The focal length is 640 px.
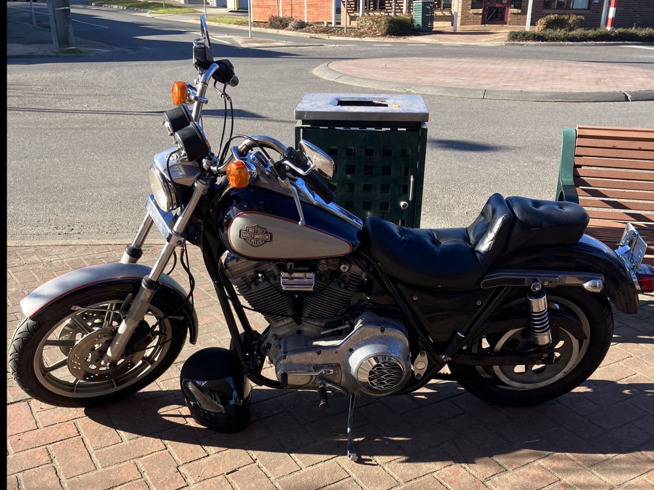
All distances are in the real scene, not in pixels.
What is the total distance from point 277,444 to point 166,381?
834mm

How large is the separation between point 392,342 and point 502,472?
2.50 ft

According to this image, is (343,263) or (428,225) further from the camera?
(428,225)

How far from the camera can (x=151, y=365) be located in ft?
11.1

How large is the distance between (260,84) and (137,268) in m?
10.7

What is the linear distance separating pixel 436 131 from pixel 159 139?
13.1 feet

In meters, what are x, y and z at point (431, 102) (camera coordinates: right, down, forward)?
(1.92, -2.62, 11.80)

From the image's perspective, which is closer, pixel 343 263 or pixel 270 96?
pixel 343 263

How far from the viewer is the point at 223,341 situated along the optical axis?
3980 millimetres

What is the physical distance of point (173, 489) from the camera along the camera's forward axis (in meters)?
2.78

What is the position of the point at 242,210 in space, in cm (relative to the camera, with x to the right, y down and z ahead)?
(-36, -15, 273)

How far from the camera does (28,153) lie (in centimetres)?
812

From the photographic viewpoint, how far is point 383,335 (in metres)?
2.97

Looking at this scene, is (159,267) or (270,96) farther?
(270,96)

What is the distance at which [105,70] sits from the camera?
1515 cm

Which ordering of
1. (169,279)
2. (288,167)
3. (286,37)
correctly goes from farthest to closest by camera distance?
(286,37) > (169,279) > (288,167)

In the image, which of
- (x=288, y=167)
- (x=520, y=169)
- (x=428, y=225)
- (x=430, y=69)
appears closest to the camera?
(x=288, y=167)

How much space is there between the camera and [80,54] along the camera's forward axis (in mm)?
18266

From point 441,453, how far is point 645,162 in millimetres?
3078

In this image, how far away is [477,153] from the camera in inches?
328

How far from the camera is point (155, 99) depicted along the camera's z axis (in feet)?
38.3

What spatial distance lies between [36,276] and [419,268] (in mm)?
3107

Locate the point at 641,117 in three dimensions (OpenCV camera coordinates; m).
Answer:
(5.16, -2.09, 10.56)
